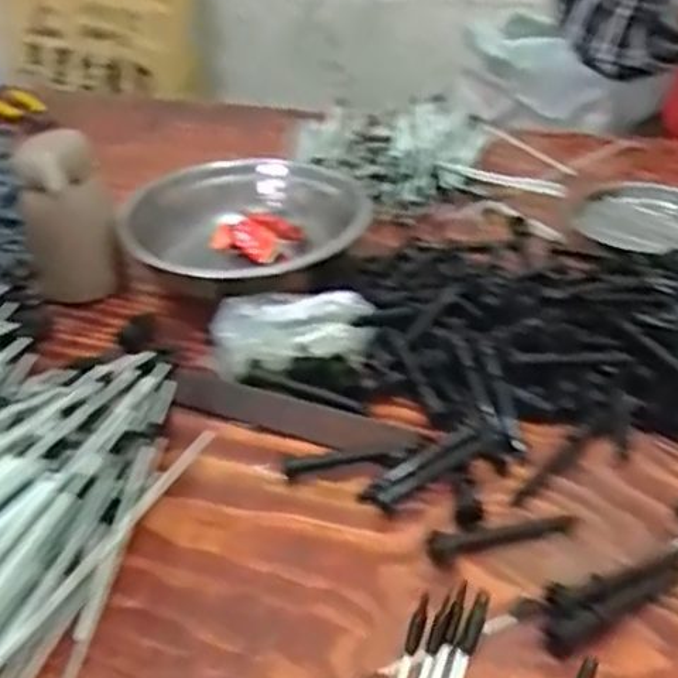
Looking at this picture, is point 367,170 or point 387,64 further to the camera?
point 387,64

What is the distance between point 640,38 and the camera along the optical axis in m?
1.094

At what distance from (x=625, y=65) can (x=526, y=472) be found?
0.761 metres

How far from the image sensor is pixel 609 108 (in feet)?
4.885

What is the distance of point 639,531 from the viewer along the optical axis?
521 millimetres

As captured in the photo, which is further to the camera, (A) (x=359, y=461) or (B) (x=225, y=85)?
(B) (x=225, y=85)

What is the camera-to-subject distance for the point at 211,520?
0.540 meters

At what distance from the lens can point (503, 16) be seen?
67.56 inches

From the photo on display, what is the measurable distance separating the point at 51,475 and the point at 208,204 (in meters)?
0.415

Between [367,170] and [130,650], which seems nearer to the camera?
[130,650]

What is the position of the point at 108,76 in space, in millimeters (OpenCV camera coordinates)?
(-642, -728, 2303)

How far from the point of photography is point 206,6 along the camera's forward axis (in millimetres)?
2303

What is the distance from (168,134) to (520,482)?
746 millimetres

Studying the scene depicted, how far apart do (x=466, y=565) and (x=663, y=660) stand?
11.1 centimetres

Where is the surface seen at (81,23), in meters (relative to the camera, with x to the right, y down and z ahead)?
(-0.748, -0.916, 2.399)

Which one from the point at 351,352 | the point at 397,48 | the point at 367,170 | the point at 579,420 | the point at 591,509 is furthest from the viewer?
the point at 397,48

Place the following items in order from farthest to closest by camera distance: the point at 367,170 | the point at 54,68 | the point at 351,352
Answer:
the point at 54,68 > the point at 367,170 > the point at 351,352

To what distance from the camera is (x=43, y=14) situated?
2.312m

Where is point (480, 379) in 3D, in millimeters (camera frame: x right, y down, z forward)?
(103, 29, 616)

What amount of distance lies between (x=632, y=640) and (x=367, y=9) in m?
1.833

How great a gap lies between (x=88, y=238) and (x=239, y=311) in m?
0.195

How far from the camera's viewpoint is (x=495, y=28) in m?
1.710

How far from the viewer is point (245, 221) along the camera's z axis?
0.843m
